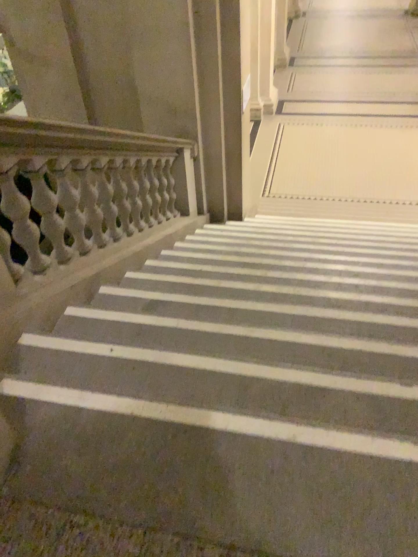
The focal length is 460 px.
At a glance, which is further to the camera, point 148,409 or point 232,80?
point 232,80

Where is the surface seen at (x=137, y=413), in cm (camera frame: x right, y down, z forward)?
(-21, 41, 135)

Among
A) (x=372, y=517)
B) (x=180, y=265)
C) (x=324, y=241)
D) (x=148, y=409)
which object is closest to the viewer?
(x=372, y=517)

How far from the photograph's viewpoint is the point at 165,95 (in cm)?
411

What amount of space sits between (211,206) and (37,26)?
7.45 ft

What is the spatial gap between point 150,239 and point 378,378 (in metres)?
2.07

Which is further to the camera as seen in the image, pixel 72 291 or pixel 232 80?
pixel 232 80

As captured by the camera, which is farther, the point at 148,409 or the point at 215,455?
the point at 148,409

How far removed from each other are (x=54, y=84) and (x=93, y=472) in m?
3.96

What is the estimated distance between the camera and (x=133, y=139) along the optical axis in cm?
285

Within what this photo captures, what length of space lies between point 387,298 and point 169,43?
9.09ft

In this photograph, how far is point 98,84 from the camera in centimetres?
430

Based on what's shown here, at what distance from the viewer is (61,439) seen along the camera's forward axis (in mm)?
1304

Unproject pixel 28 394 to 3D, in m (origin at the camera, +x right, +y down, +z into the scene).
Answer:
(-0.53, 0.36, 1.36)

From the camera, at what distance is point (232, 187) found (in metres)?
4.98

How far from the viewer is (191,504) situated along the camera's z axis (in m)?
1.15

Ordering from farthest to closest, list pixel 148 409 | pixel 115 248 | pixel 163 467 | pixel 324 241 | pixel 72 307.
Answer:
pixel 324 241
pixel 115 248
pixel 72 307
pixel 148 409
pixel 163 467

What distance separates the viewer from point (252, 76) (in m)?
4.76

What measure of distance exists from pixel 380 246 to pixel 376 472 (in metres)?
3.03

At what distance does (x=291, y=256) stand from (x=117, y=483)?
250cm

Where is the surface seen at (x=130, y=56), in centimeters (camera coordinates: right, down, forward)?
(-67, -188, 402)

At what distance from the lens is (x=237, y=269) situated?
305 cm

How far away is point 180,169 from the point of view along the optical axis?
13.6 ft
